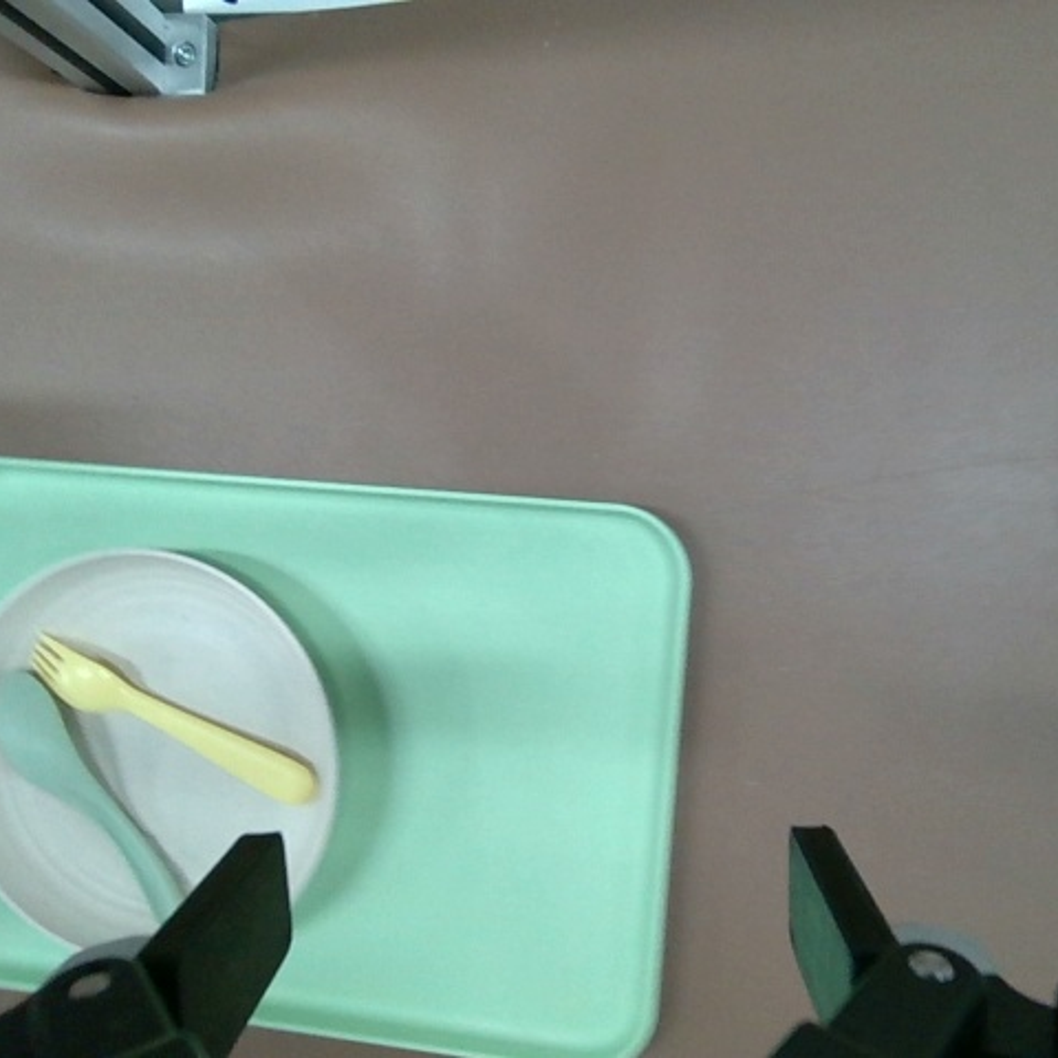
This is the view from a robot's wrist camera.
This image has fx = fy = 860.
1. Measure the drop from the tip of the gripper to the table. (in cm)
23.4 cm
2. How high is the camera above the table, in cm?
39.4 cm
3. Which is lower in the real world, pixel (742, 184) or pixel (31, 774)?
Pixel (742, 184)
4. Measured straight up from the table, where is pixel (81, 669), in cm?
2.2 cm
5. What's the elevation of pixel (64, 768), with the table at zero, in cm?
2.6 cm
